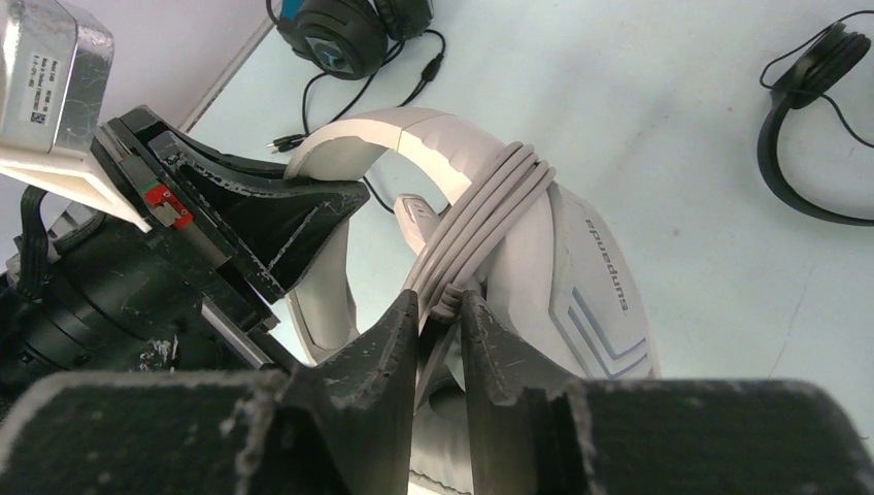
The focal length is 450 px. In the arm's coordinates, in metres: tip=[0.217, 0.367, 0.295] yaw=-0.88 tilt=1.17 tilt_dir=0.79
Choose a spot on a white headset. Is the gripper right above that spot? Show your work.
White headset: at (608, 278)
Where the gripper would land: (438, 301)
Error right in the picture ≈ 0.058 m
Error up in the picture ≈ 0.009 m
Picture right, in the arm's axes = (cos(yaw), sin(yaw)) = (cos(-0.88), sin(-0.88)) = (0.637, -0.771)
Picture up, in the arm's axes = (-sin(yaw), cos(yaw)) = (0.771, 0.637)
Move = error right × picture right + error up × picture up = 0.058 × (0.637, -0.771) + 0.009 × (0.771, 0.637) = (0.044, -0.039) m
New position = tip + move = (0.217, 0.367) + (0.044, -0.039) = (0.261, 0.328) m
Length of the move = √(0.044² + (-0.039)²) = 0.059 m
Lined up (within 0.02 m)? 0.059 ≥ 0.02, so no
